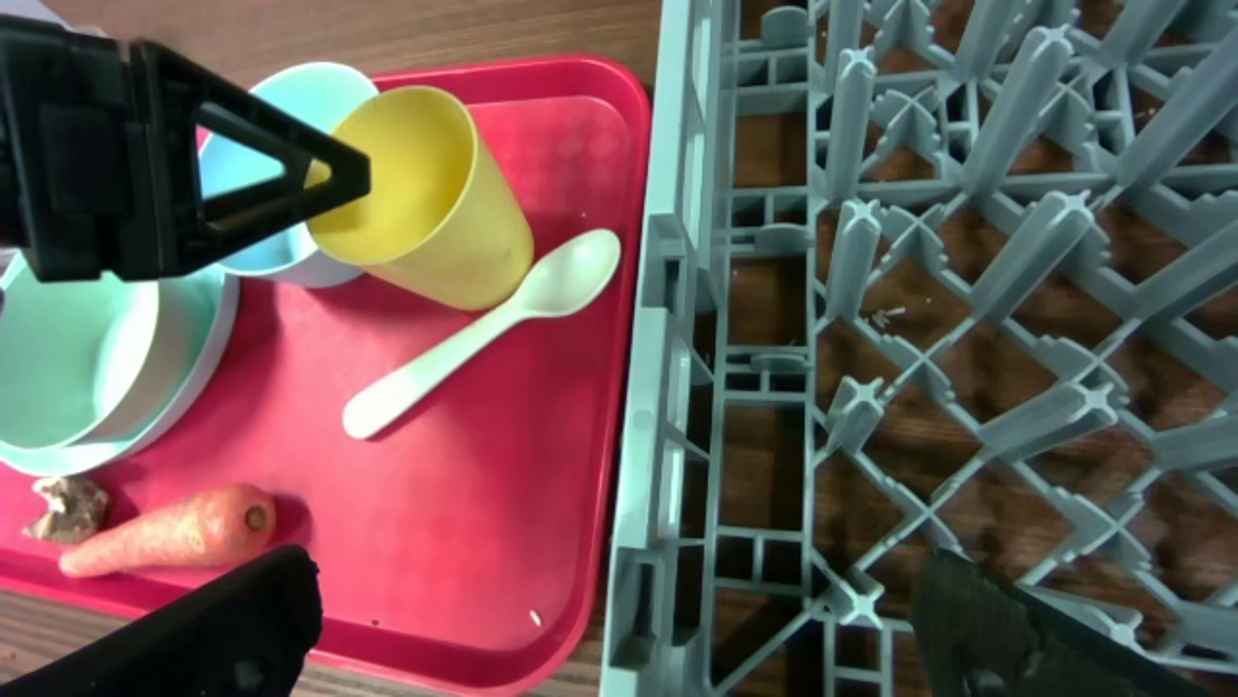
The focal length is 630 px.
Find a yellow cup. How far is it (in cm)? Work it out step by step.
Pixel: (457, 252)
Edge pixels: (397, 285), (467, 111)
Apparent size = √((467 − 397)² + (285 − 111)²) = 188 px
Actual size ≈ 7.3 cm
Depth = focal length × actual size / apparent size = 630 × 7.3 / 188 = 24.5 cm
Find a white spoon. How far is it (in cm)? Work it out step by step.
Pixel: (569, 277)
Edge pixels: (344, 428), (619, 245)
Apparent size = √((619 − 344)² + (428 − 245)²) = 330 px
Actual size ≈ 16.0 cm
Depth = focal length × actual size / apparent size = 630 × 16.0 / 330 = 30.5 cm
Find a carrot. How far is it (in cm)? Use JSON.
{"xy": [207, 531], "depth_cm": 27.8}
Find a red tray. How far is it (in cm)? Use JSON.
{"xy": [445, 515], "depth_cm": 28.4}
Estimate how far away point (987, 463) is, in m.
0.232
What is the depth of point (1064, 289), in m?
0.242
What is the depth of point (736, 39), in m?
0.296
